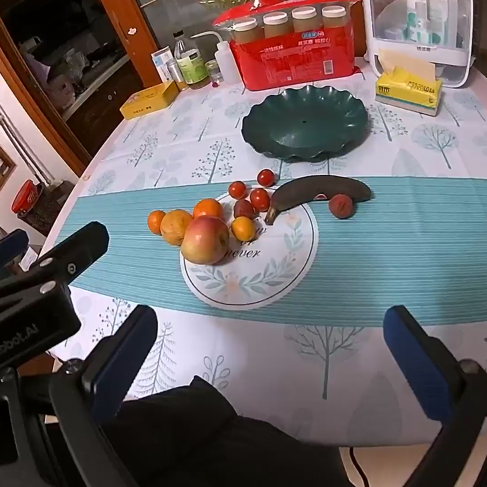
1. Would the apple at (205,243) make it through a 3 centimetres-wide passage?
no
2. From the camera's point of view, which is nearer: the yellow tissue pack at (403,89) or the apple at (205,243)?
the apple
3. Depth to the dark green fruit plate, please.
50.9 centimetres
